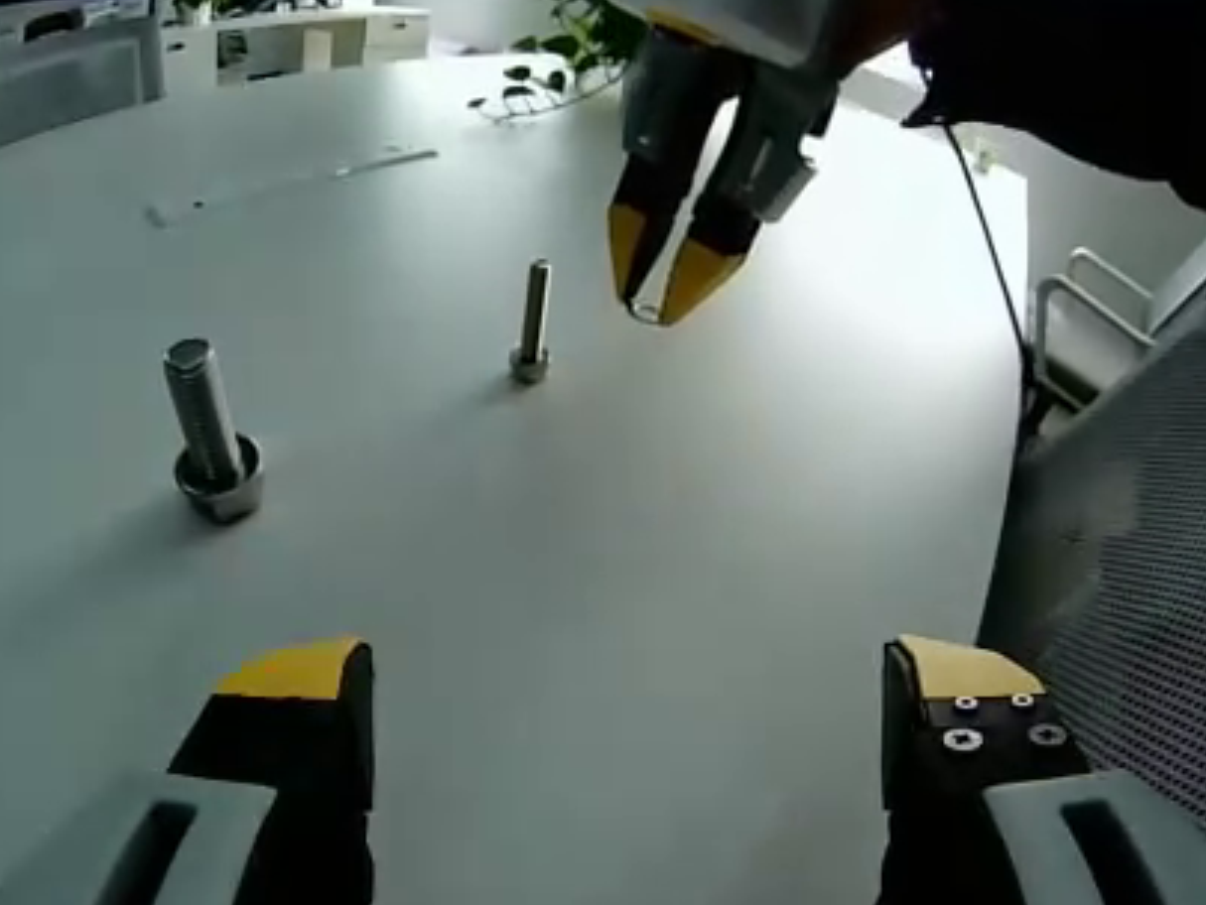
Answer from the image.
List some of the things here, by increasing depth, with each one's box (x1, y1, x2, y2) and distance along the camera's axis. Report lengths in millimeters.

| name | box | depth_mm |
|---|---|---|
| silver metal bolt | [164, 339, 241, 488] | 175 |
| silver metal bolt | [509, 259, 551, 384] | 301 |
| white cabinet | [161, 27, 217, 95] | 2068 |
| white desk | [161, 6, 429, 92] | 3208 |
| white cabinet | [363, 15, 429, 65] | 3394 |

